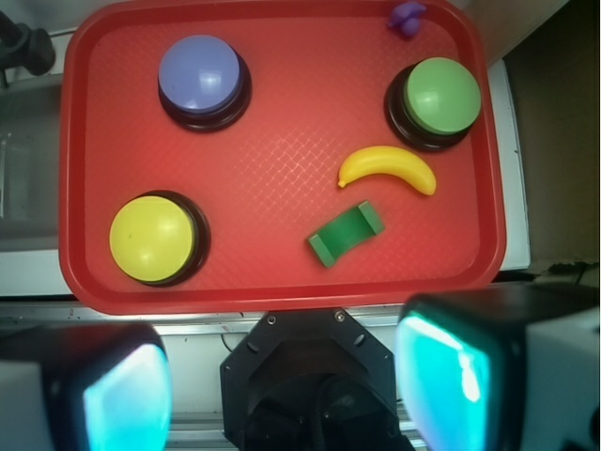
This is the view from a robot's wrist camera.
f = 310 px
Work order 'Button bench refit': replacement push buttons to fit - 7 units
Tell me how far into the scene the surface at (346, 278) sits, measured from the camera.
0.286 m, roughly.

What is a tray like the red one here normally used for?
It is normally used for carrying or holding things, such as food and dishes.

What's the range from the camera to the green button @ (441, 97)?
It's roughly 0.260 m from the lens.

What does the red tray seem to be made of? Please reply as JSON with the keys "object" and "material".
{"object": "red tray", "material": "plastic"}

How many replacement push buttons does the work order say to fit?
The work order says to fit 7 units.

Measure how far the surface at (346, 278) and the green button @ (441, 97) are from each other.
Just about 0.180 m.

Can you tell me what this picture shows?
A red tray seen from above holds three round push buttons, a toy banana, a green arch-shaped block and a small purple object, with parts of a gripper along the bottom edge.

